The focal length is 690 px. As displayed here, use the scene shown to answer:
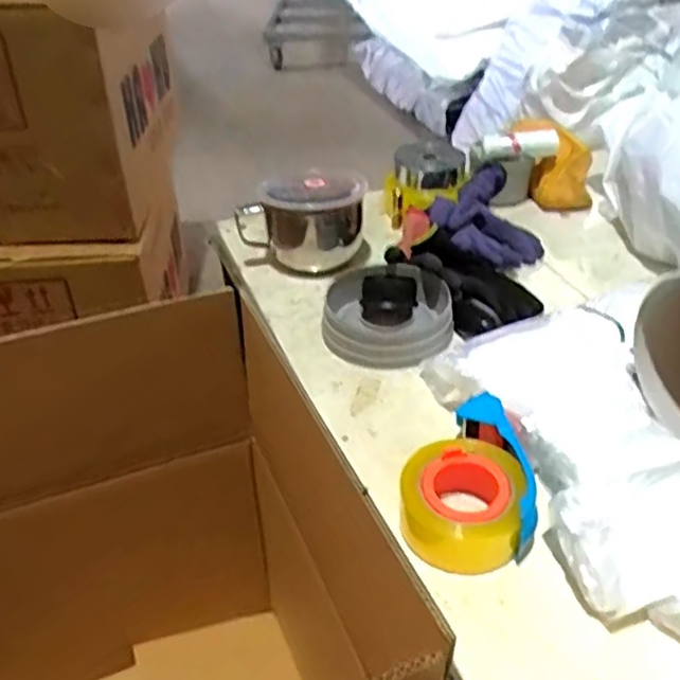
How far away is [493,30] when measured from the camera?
83.49 inches

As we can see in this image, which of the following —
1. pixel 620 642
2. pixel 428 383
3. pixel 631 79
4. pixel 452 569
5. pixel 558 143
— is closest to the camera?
pixel 620 642

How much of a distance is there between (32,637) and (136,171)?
80.7 centimetres

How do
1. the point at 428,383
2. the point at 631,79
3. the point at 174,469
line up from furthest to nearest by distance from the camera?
the point at 631,79 > the point at 174,469 > the point at 428,383

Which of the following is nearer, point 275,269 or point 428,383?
point 428,383

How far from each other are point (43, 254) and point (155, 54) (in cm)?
44.7

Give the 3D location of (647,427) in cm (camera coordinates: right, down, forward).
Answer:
(28.3, 8.0, 63.8)

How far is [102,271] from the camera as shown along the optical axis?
1.258m

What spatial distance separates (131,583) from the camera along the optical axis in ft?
3.402

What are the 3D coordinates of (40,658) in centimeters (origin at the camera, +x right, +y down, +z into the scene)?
(-44.6, 47.5, 103.6)

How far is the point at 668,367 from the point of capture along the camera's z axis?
0.606 metres

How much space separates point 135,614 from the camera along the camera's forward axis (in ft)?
3.521

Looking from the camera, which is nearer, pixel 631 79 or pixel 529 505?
pixel 529 505

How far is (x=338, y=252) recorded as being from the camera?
36.10 inches

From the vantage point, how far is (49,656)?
41.01 inches

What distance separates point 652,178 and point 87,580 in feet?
3.121

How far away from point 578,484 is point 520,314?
0.890ft

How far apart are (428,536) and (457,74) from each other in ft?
6.591

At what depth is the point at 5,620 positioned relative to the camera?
3.202 ft

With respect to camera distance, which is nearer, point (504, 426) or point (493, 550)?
point (493, 550)

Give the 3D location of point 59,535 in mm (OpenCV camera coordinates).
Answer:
(-374, 261, 927)

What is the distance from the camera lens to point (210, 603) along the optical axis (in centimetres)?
111.7

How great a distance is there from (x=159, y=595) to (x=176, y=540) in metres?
0.118
